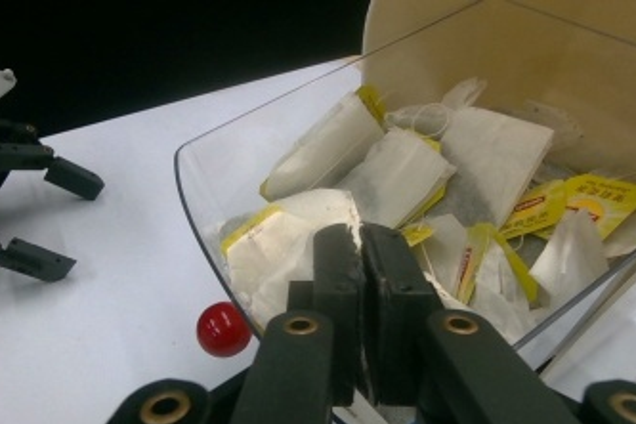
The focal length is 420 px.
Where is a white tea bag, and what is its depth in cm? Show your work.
Pixel: (402, 172)
Edge pixels: (361, 213), (429, 145)
Apparent size = sqrt((429 - 361)**2 + (213 - 145)**2) = 96 px
True size ~ 3.7 cm
Depth = focal length * true size / apparent size = 420 * 3.7 / 96 = 16.2 cm
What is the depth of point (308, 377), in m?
0.057
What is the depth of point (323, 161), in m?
0.174
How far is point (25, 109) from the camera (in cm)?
44.6
